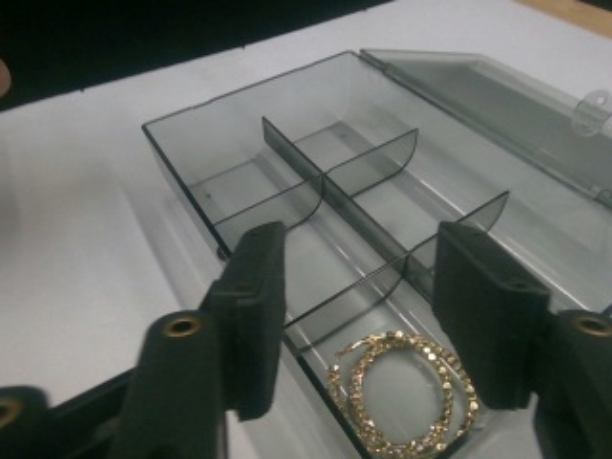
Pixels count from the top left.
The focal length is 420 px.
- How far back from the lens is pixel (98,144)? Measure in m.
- Approx. 0.269 metres.
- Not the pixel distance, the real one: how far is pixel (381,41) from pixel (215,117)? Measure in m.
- Approx. 0.201 metres.
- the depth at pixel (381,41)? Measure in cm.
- Approx. 35.2 centimetres.
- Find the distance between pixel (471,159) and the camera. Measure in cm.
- Approx. 19.8 centimetres.
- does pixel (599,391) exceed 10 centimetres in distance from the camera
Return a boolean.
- False
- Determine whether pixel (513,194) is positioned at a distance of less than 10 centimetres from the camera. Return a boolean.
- False
